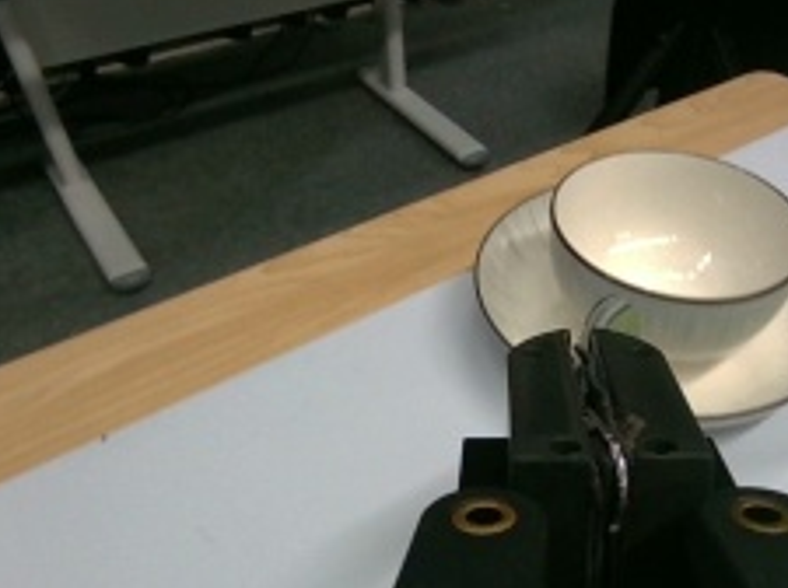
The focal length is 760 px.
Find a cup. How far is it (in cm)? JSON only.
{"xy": [681, 246], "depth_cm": 38.1}
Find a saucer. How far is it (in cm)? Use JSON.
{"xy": [782, 362], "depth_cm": 35.3}
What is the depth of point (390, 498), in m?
0.314
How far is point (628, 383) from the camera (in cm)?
10.1
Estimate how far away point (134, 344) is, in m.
0.399
